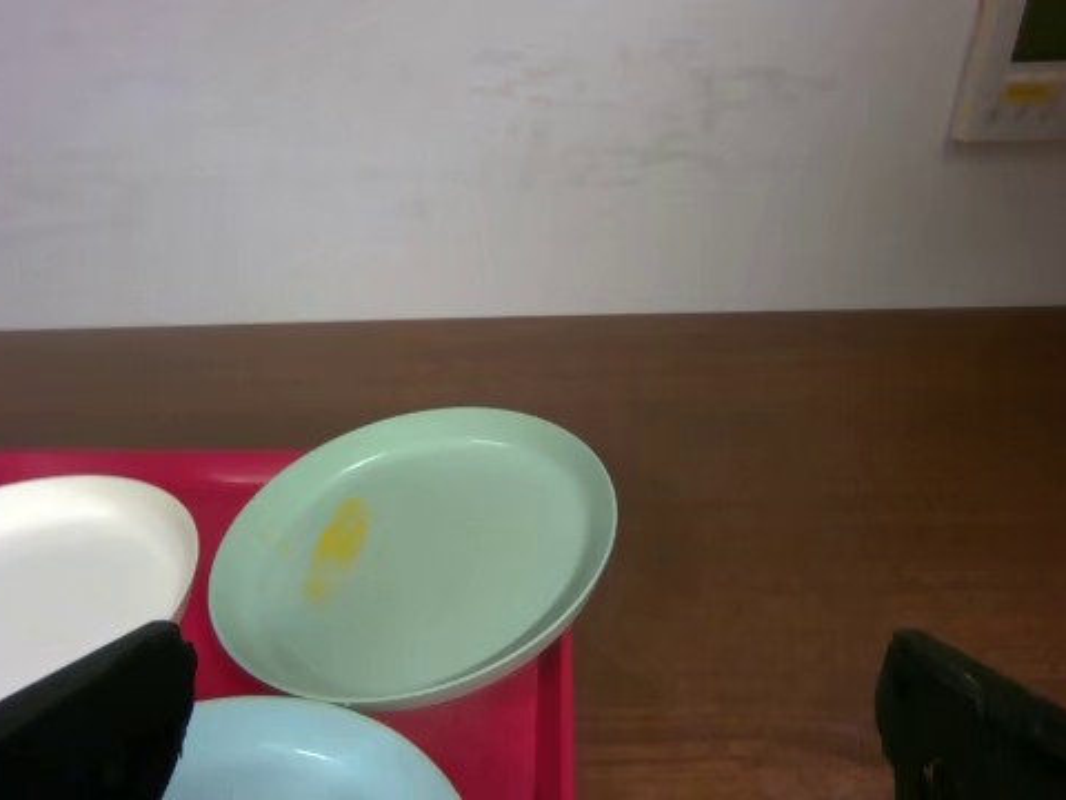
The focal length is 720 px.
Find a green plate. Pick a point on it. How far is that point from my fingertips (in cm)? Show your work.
Where the fingertips would meet: at (529, 662), depth ≈ 9.5 cm
Green plate: at (411, 556), depth ≈ 34.8 cm
Ahead = object depth - fingertip depth = 34.8 - 9.5 = 25.3 cm
Right of the fingertips ≈ -5.7 cm
Down from the fingertips ≈ 4.2 cm
Total distance = √(ahead² + right² + down²) = √(25.3² + (-5.7)² + 4.2²) = 26.3 cm
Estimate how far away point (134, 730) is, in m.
0.082
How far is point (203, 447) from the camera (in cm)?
45.7
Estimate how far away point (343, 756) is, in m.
0.253
